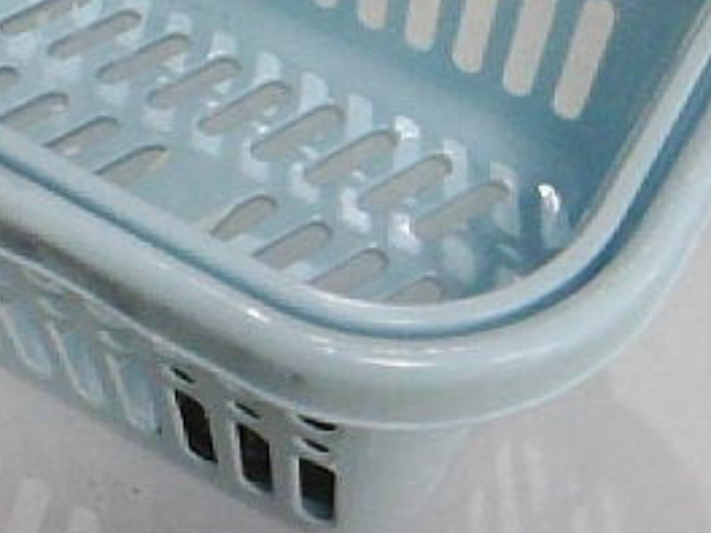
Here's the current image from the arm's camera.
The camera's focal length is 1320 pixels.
How far is the spot at pixel (502,491) from where the picture was taken? Roughly is fine. Answer: 416 millimetres.
Which has the lower depth value, the spot at pixel (227,47) or the spot at pixel (230,461)? Answer: The spot at pixel (230,461).
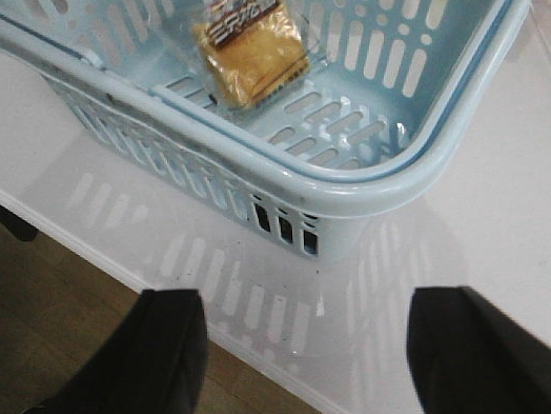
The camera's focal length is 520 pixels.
How far is the spot at pixel (151,354) from where the picture was taken? Roughly is fine. Answer: 92 millimetres.
Which has the lower depth value, the spot at pixel (79,386) or the spot at pixel (315,196)? Answer: The spot at pixel (79,386).
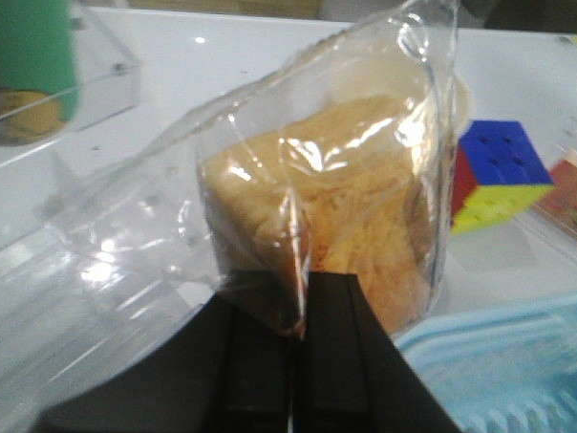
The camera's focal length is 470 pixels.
How far is the spot at pixel (9,383) from where the picture was taken? Roughly is fine. Answer: 360 millimetres.
Which has the lower depth value, the spot at pixel (570,278) or the spot at pixel (189,335)? Answer: The spot at pixel (189,335).
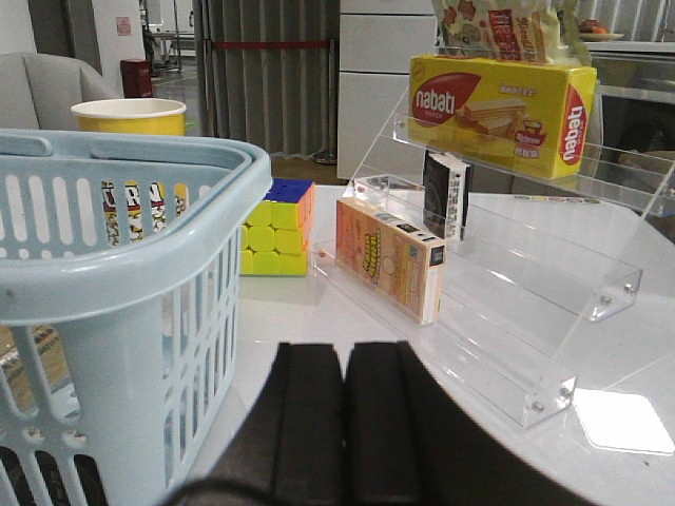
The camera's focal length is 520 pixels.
How far is the spot at pixel (259,453) from where the picture was taken? Roughly is fine. Answer: 79 millimetres.
Which has the lower depth value, the spot at pixel (574,191) or the spot at pixel (56,439)? Answer: The spot at pixel (56,439).
